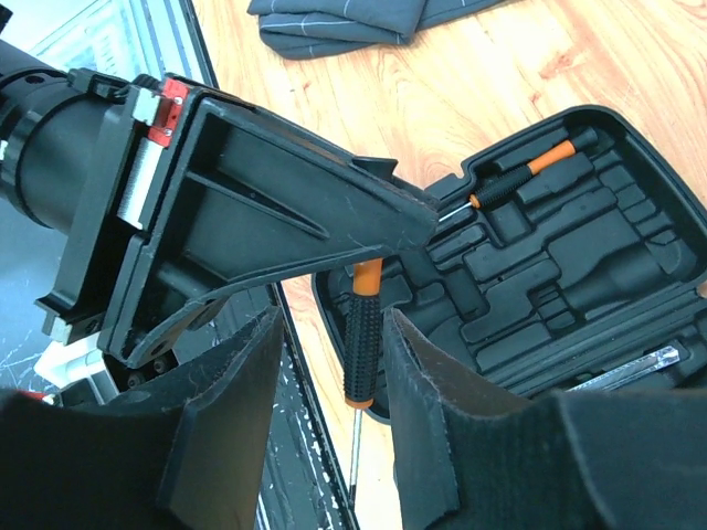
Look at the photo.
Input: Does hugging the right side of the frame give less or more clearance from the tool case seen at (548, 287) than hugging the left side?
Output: less
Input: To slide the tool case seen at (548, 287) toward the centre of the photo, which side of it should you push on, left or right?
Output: right
